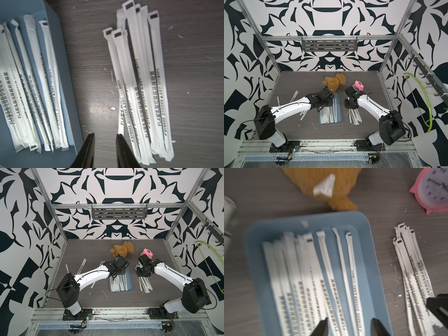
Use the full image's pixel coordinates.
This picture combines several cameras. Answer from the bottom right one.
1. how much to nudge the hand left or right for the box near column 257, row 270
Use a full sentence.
For the fingers to line up with the box near column 257, row 270, the hand should shift 13 cm to the left.
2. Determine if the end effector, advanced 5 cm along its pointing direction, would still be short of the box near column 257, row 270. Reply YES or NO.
YES
